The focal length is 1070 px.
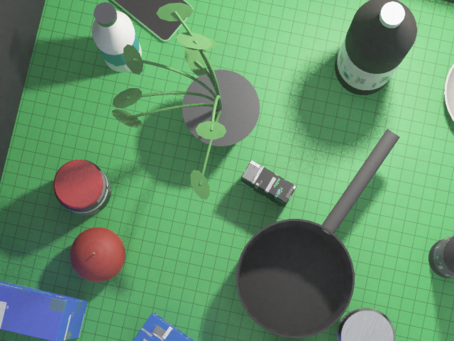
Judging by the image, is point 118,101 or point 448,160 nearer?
point 118,101

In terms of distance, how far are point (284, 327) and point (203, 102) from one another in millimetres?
359

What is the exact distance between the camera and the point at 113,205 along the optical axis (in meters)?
1.632

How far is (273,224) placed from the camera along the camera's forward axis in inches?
60.32

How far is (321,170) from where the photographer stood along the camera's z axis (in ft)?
5.372

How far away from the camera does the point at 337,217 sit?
60.21 inches

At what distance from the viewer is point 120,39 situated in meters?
1.503

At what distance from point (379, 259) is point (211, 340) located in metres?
0.283

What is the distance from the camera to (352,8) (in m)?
1.668

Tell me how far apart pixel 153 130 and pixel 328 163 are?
0.898 ft

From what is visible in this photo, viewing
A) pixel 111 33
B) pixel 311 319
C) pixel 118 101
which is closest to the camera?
pixel 118 101

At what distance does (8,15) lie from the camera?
1476mm

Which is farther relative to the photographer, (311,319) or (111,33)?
(311,319)

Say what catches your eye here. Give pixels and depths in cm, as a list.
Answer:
- box (267, 183): 155.2 cm
- bottle (374, 45): 140.1 cm

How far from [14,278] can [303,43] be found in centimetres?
57.2

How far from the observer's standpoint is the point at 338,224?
153.2cm

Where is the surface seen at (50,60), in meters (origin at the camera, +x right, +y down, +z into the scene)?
(-0.276, -0.171, 1.661)

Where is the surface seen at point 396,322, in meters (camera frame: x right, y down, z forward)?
(0.255, 0.229, 1.608)
